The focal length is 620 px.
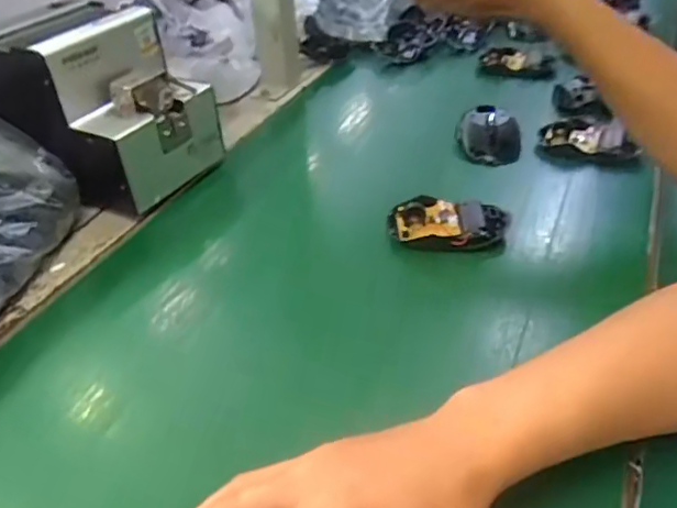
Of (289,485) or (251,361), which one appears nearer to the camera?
(289,485)

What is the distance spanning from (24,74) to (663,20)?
0.82 m

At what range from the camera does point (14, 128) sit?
0.57m

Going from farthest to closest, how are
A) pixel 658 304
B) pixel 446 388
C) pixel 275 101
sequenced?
1. pixel 275 101
2. pixel 446 388
3. pixel 658 304

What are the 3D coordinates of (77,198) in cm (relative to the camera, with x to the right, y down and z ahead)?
(-23.6, -5.0, 54.9)

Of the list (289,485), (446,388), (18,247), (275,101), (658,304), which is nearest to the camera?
(289,485)

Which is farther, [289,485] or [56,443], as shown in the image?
[56,443]

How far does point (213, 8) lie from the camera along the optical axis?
2.810 feet

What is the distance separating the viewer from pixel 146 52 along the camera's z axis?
56.5 centimetres

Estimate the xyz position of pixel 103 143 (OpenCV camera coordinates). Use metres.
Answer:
(-0.194, -0.091, 0.502)

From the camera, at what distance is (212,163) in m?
0.60

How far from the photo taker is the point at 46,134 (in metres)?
0.53

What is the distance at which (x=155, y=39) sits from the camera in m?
0.57

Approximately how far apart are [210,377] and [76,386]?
4.44 inches

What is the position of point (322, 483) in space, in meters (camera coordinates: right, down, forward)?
(-0.007, 0.101, 0.271)

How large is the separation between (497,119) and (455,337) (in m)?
0.25

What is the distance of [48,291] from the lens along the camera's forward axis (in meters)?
0.47

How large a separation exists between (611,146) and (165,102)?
0.42 meters

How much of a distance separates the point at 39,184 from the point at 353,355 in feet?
0.96

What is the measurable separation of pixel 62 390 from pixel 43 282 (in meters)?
0.10

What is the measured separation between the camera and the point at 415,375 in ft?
1.67

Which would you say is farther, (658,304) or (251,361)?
(251,361)

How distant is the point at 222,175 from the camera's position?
60.6cm
